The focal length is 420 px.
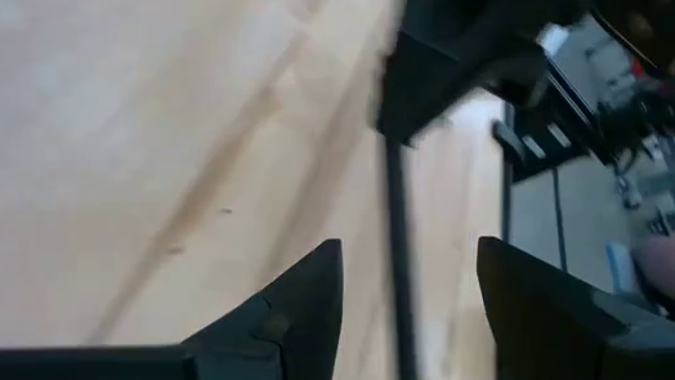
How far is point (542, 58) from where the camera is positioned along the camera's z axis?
0.174 metres

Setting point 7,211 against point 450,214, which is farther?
point 450,214

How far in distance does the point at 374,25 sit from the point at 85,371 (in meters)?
0.368

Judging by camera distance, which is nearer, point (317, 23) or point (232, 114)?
point (232, 114)

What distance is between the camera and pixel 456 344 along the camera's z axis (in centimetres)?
26.9

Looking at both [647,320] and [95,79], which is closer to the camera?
[647,320]

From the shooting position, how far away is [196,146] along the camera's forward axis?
210 mm

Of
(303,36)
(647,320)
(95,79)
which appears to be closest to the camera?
(647,320)

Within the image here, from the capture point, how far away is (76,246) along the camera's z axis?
163 millimetres

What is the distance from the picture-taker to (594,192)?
3.083m

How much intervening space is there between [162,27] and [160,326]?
0.499ft

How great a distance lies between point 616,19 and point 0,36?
0.254m

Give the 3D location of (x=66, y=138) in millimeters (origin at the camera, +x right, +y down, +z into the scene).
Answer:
(-109, -21, 175)

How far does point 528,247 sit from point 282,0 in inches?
84.18

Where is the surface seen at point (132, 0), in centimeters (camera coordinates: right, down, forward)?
(-10.6, -9.8, 22.0)

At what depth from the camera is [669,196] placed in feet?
11.110

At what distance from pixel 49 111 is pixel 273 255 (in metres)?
0.113

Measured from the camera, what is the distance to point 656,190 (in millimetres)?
3326

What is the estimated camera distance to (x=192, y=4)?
0.244 m

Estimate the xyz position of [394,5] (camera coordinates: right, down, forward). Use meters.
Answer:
(0.057, -0.182, 0.403)

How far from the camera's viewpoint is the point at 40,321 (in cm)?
14.8

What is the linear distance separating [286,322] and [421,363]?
20.6 cm

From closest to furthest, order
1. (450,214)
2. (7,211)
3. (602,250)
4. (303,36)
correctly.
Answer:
(7,211)
(303,36)
(450,214)
(602,250)
